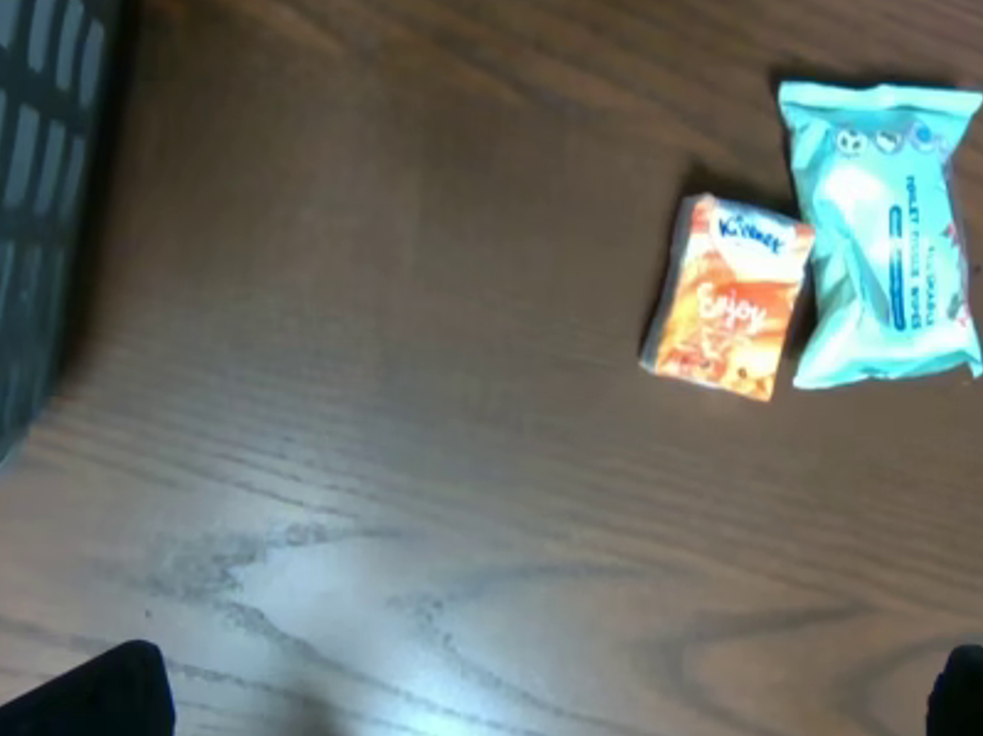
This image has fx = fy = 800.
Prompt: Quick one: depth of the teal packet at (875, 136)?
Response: Approximately 0.310 meters

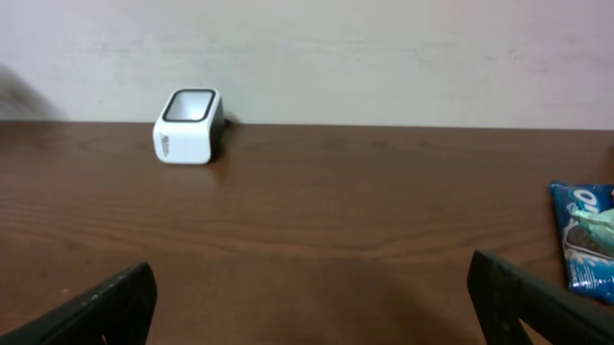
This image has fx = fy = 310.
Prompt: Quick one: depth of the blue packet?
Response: Approximately 0.293 meters

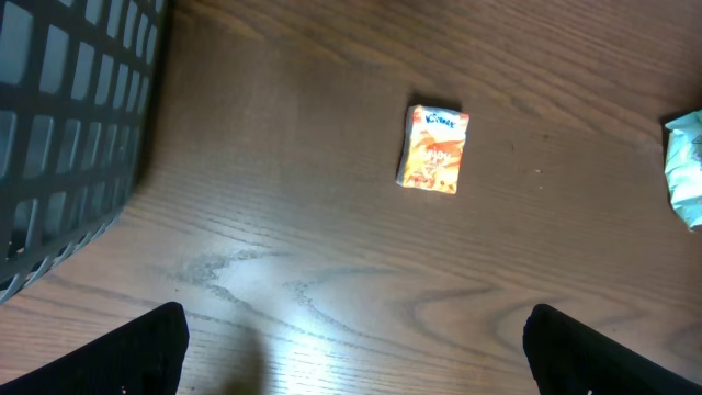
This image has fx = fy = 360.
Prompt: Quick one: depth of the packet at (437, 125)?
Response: Approximately 0.309 meters

